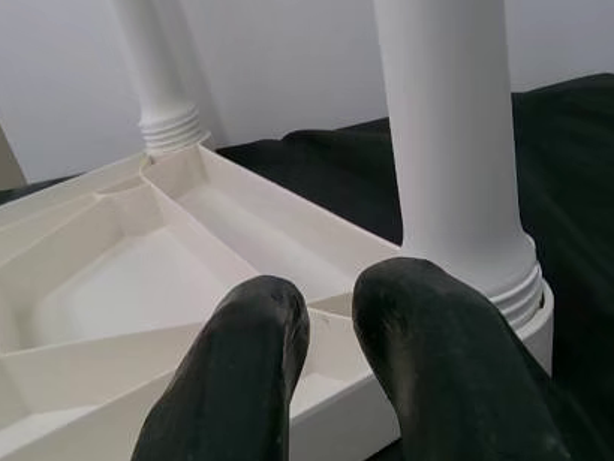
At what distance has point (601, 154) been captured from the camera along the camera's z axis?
1.364ft

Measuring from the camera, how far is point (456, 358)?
0.224 ft

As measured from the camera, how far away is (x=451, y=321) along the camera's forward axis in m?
0.074

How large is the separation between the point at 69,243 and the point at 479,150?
11.36 inches

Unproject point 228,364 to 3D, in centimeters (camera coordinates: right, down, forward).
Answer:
(-0.9, 1.5, 6.9)

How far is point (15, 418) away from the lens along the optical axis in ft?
0.852

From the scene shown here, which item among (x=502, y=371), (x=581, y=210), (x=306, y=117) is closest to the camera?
(x=502, y=371)

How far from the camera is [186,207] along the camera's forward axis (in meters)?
0.449

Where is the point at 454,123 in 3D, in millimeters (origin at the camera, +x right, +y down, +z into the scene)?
(49, -36, 202)

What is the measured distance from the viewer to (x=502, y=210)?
8.56 inches

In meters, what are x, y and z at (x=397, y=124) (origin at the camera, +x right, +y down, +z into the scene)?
(0.031, -0.037, 0.213)

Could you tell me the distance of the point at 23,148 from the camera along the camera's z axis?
1.920 ft

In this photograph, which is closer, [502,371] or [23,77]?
[502,371]

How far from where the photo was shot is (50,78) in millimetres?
544

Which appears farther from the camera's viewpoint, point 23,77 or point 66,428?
point 23,77

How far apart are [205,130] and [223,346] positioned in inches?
18.60

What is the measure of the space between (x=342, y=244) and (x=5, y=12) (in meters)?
0.421

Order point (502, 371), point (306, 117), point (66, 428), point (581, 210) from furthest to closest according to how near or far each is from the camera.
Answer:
point (306, 117), point (581, 210), point (66, 428), point (502, 371)

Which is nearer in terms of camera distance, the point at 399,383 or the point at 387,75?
the point at 399,383

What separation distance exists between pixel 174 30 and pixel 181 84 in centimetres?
4.4

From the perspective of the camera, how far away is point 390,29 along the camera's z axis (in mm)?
198
